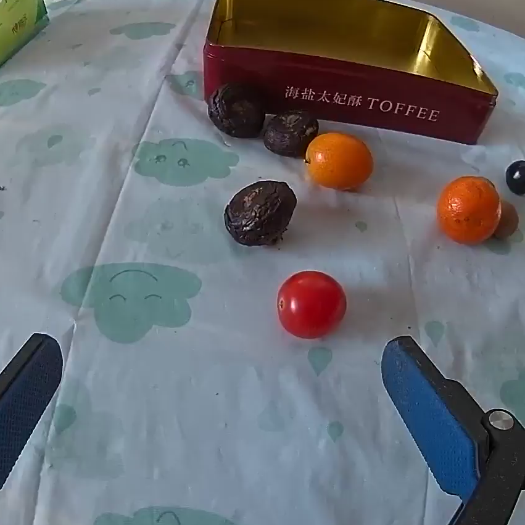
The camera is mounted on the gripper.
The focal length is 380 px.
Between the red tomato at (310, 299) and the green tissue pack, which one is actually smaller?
the red tomato
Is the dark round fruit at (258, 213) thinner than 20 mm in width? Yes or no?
no
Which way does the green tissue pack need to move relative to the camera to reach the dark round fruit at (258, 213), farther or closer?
closer
